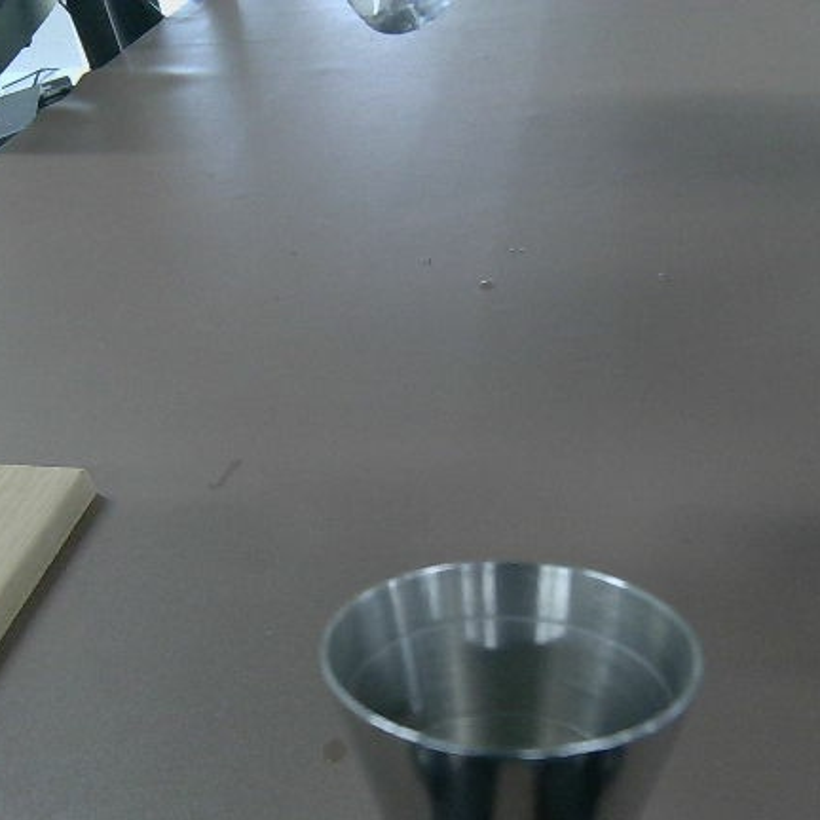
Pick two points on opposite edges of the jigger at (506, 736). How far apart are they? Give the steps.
True span ≈ 3.8 cm
Endpoints: (352, 736), (672, 736)
Apparent span = 672 − 352 = 320 px
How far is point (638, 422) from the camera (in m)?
0.43
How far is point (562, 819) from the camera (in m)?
0.10
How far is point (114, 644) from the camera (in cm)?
35.7
